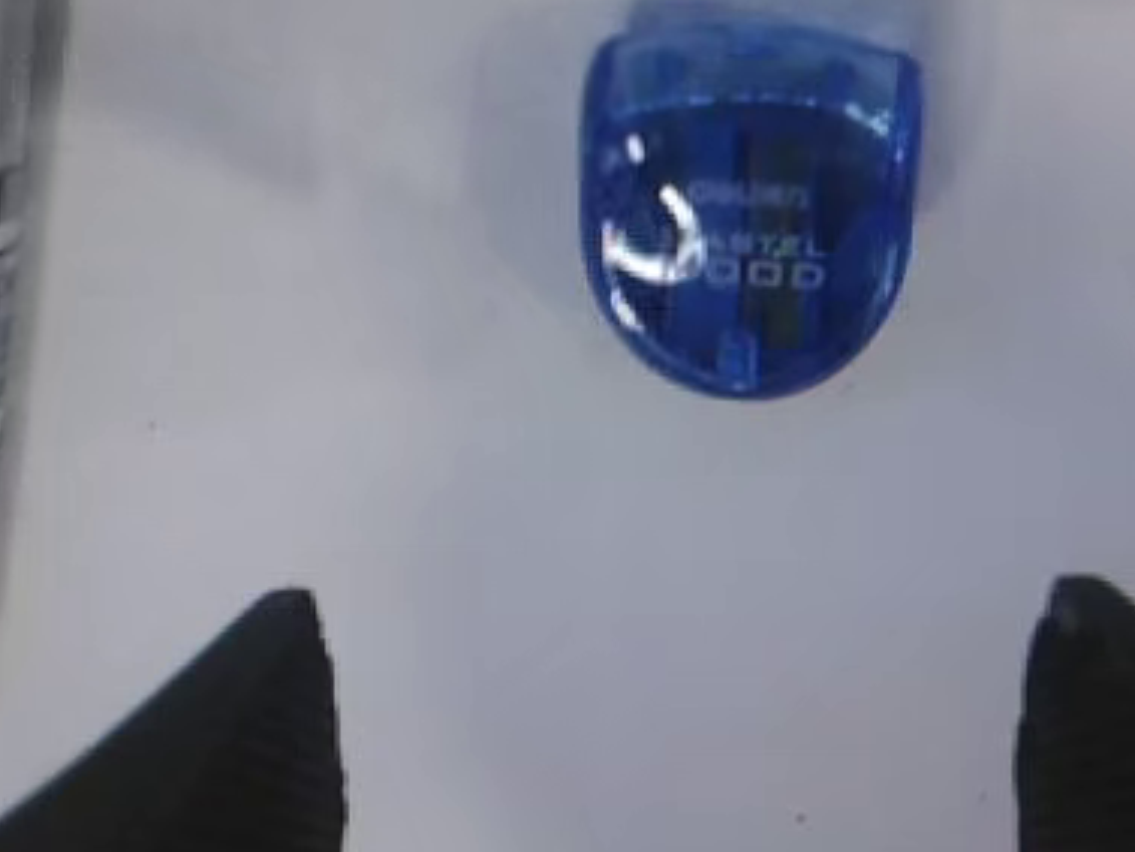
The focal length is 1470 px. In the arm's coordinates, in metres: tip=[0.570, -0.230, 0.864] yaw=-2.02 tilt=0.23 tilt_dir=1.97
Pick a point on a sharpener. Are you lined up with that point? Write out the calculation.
Sharpener: pixel (754, 248)
Going straight down, the gripper lands at: (726, 309)
Error right in the picture ≈ 0.002 m
Error up in the picture ≈ 0.008 m
Picture right, in the arm's axes = (cos(yaw), sin(yaw)) = (cos(-2.02), sin(-2.02)) = (-0.434, -0.901)
Picture up, in the arm's axes = (-sin(yaw), cos(yaw)) = (0.901, -0.434)
Move = error right × picture right + error up × picture up = 0.002 × (-0.434, -0.901) + 0.008 × (0.901, -0.434) = (0.006, -0.005) m
New position = tip + move = (0.570, -0.230) + (0.006, -0.005) = (0.576, -0.235) m
Length of the move = √(0.006² + (-0.005)²) = 0.008 m
Lined up (within 0.02 m)? 0.008 < 0.02, so yes
